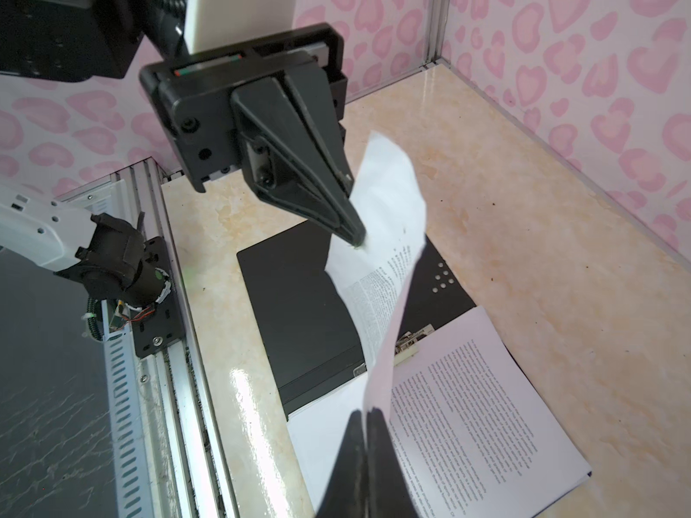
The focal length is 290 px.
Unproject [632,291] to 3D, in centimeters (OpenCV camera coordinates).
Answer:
(42.9, 4.5, 40.3)

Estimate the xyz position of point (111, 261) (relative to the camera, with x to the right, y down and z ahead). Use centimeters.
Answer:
(-29.2, 0.3, 38.5)

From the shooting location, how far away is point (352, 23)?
639mm

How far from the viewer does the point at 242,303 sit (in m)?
0.477

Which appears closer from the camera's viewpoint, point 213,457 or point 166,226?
point 213,457

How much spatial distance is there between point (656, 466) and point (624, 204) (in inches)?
15.12

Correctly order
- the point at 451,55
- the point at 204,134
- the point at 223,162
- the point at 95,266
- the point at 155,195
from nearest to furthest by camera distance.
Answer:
the point at 204,134 → the point at 223,162 → the point at 95,266 → the point at 155,195 → the point at 451,55

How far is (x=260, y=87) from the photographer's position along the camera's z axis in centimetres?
13.1

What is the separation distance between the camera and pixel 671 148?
1.300 feet

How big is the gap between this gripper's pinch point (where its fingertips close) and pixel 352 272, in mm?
73

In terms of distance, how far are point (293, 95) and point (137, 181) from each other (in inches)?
25.37

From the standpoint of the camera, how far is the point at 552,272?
17.01 inches

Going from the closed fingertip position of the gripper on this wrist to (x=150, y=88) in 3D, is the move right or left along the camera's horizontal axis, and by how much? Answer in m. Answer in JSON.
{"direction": "left", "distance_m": 0.085}

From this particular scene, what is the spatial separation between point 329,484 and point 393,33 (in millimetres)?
844

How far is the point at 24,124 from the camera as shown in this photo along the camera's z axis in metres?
0.535

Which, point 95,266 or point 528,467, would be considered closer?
point 528,467

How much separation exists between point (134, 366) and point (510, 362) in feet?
1.758

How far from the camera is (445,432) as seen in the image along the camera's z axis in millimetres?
353

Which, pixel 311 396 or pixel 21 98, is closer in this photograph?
pixel 311 396

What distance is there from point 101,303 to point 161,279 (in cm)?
11.1

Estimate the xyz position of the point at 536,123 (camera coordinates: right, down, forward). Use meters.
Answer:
(0.397, -0.264, 0.577)

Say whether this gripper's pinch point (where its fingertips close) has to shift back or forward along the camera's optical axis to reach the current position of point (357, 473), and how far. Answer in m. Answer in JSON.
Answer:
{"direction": "back", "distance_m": 0.027}

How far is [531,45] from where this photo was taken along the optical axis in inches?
20.62

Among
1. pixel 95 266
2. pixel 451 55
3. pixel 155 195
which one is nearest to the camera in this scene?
pixel 95 266

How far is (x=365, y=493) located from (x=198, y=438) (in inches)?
16.48

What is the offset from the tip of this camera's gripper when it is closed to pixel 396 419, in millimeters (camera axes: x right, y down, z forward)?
(61, 142, 273)

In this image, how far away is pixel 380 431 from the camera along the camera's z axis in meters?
0.080
